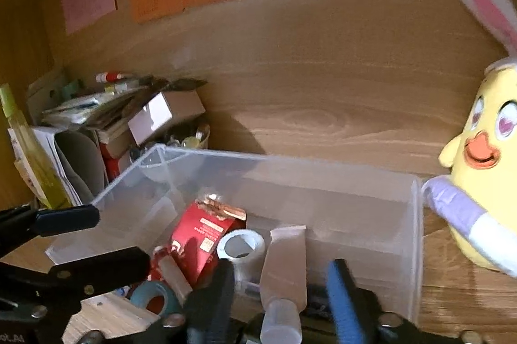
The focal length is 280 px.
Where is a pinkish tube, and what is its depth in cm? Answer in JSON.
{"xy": [284, 283], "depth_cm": 17.3}
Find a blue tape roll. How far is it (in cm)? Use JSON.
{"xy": [155, 299], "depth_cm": 20.0}
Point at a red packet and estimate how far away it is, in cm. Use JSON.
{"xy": [194, 242], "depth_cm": 23.8}
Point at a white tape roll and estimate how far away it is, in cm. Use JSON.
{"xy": [241, 247], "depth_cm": 23.1}
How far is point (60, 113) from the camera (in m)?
0.28
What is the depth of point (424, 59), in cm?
22.8
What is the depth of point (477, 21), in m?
0.18
